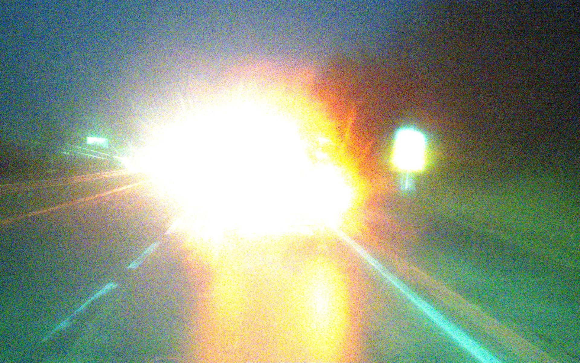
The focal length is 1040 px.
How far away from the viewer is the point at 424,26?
39616 mm

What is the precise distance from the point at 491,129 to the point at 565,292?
28.8 meters

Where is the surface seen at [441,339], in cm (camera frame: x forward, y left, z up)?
(882, -131, -137)

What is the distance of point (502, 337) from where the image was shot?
882 centimetres

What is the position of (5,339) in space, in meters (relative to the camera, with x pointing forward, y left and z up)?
(8.62, 2.35, -1.34)

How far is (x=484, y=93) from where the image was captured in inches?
1556

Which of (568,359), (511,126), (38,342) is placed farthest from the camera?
(511,126)

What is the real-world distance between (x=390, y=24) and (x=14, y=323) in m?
31.7

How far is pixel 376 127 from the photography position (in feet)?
132

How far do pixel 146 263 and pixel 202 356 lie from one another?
22.3 ft

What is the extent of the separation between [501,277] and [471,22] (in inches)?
1098

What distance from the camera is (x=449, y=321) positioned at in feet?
32.2

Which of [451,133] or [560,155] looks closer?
[560,155]

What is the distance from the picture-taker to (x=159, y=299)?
11.0 metres

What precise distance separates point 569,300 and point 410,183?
29.8 m

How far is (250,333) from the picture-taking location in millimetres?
8901

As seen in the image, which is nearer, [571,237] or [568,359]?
[568,359]

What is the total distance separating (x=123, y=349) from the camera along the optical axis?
8.14 metres

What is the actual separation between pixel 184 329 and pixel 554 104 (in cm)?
2490

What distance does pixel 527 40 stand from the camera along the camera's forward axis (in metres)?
36.0

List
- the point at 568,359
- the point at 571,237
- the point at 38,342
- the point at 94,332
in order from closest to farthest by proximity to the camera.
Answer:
the point at 568,359
the point at 38,342
the point at 94,332
the point at 571,237

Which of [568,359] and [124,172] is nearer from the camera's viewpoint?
[568,359]

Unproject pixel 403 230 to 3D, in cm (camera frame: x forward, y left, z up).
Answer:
(4000, -447, -201)
